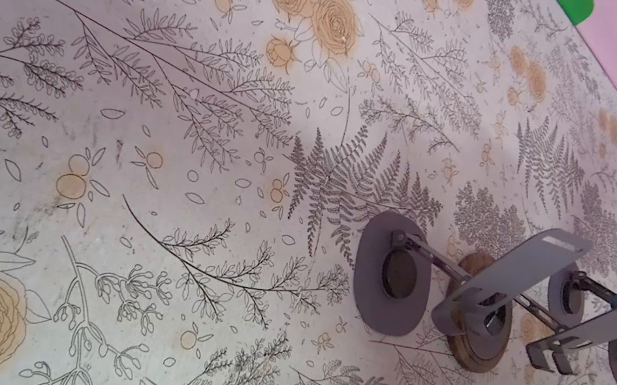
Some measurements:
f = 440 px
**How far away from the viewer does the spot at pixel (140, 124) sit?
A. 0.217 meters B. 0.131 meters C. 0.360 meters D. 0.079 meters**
A. 0.217 meters

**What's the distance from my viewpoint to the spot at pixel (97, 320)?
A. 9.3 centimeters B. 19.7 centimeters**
B. 19.7 centimeters

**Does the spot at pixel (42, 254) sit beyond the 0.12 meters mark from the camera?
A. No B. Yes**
B. Yes

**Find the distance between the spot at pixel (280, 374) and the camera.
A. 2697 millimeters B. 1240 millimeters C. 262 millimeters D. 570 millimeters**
C. 262 millimeters

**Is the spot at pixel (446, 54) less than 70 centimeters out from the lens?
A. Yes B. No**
A. Yes

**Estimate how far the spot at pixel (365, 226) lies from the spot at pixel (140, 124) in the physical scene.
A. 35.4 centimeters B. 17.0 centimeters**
B. 17.0 centimeters

